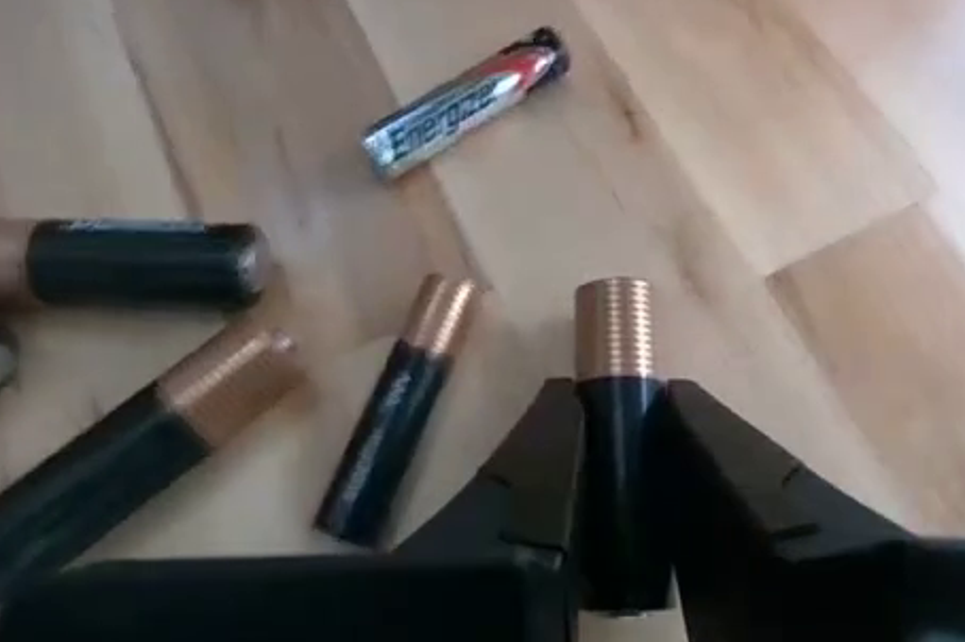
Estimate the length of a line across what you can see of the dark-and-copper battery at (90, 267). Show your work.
Real span ≈ 1.3 cm
Opposite edges: (90, 304), (92, 219)
Apparent span = √((92 − 90)² + (304 − 219)²) = 85 px
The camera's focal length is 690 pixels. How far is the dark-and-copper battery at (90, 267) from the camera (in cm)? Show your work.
Depth = focal length × real span ÷ apparent span = 690 × 1.3 ÷ 85 = 10.6 cm
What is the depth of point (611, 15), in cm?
14.1
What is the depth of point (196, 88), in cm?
12.9
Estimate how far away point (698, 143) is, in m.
0.130
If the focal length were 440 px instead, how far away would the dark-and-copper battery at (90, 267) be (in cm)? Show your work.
Depth = focal length × real span ÷ apparent span = 440 × 1.3 ÷ 85 = 6.7 cm
